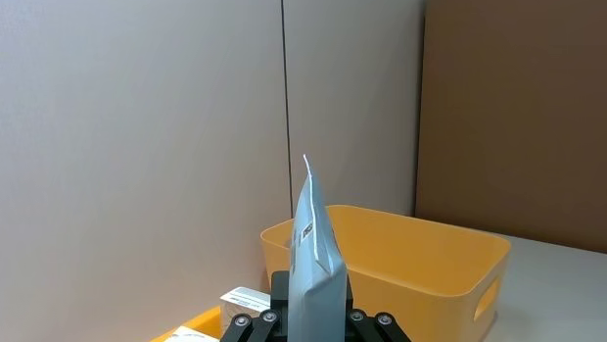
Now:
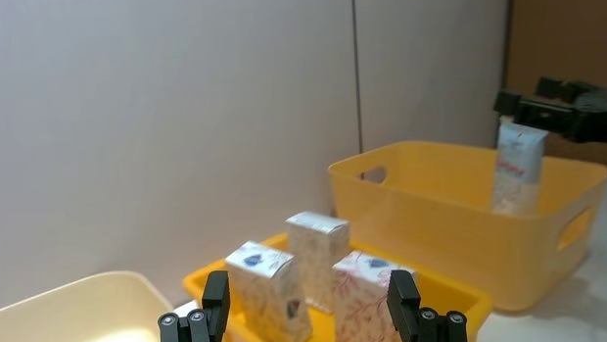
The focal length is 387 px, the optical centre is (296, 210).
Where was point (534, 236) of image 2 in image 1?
[455, 311]
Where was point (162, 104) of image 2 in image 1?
[87, 177]
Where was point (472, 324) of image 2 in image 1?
out of view
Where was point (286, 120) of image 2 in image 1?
[219, 188]
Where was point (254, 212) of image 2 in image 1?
[184, 283]
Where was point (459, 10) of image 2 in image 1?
[379, 85]
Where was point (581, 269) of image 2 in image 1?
[492, 331]
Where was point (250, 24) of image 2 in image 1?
[185, 96]
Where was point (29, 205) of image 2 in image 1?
out of view
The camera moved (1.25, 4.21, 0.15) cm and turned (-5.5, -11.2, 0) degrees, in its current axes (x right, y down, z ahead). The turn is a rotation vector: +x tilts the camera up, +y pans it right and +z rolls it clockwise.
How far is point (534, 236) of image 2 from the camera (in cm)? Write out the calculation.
Same point in image 1: (455, 311)
Lens distortion: small
Corrected for the turn = (455, 311) rotated by (5.5, 11.2, 0) degrees = (548, 281)
Parallax in y = 281 - 236 = 45 px
Pixels from centre = 281 - 210 = 71 px
Depth = (focal length × move down - pixels from centre × move ahead) / parallax = (387 × 4.21 - 71 × 0.15) / 45 = (1629.27 - 10.65) / 45 = 1618.62 / 45 = 36.0 cm
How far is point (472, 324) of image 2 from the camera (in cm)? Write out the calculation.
Same point in image 1: out of view, so can't triangulate
Estimated depth ≈ 29.0 cm
